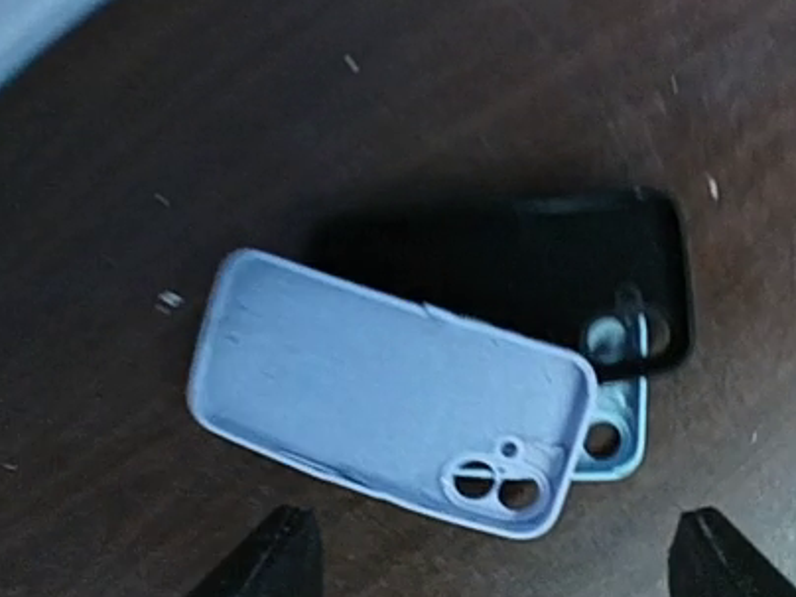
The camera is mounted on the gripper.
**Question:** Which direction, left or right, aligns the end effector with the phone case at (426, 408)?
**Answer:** left

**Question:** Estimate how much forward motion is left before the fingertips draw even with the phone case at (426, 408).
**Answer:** ~0.12 m

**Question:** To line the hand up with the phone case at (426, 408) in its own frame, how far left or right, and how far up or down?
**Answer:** left: 0.03 m / down: 0.08 m

